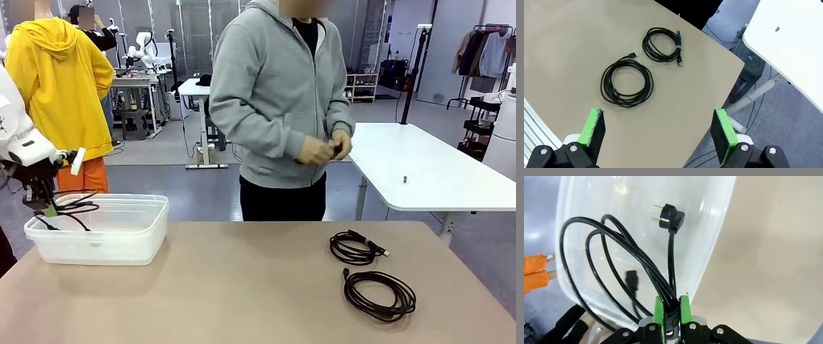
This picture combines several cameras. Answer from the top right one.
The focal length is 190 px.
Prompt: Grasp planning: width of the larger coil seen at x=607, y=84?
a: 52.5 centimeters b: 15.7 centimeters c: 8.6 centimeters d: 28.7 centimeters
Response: b

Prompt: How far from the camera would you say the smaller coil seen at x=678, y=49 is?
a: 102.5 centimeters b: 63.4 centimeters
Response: b

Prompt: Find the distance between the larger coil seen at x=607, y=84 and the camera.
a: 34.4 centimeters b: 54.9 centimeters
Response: b

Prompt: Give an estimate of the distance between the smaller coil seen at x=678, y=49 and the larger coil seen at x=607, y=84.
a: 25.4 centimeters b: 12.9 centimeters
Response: a

